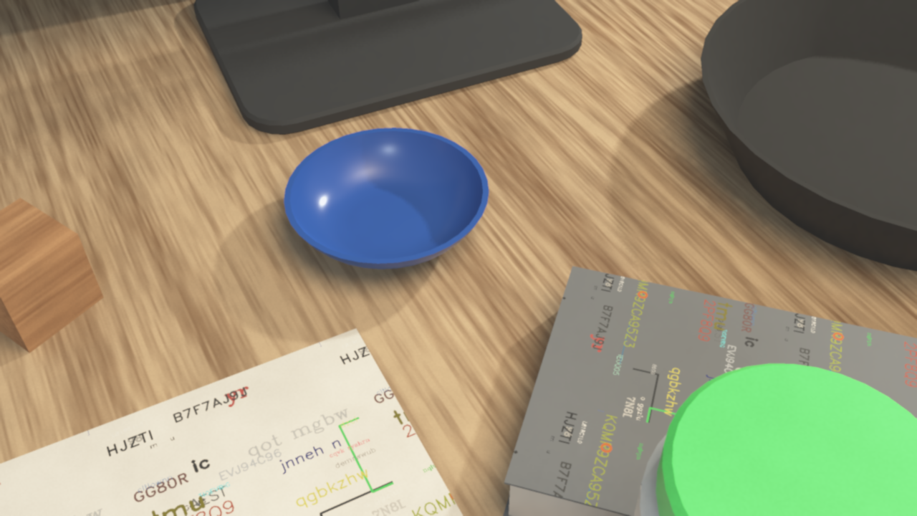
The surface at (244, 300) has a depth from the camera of 456 millimeters.
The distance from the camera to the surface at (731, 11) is 550 millimeters.
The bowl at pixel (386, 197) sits 501 millimeters from the camera.
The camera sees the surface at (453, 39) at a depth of 596 millimeters.
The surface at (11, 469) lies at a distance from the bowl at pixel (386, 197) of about 217 millimeters.
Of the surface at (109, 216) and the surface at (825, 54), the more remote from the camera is the surface at (825, 54).
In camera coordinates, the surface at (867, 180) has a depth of 507 millimeters.
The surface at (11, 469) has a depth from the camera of 392 millimeters.
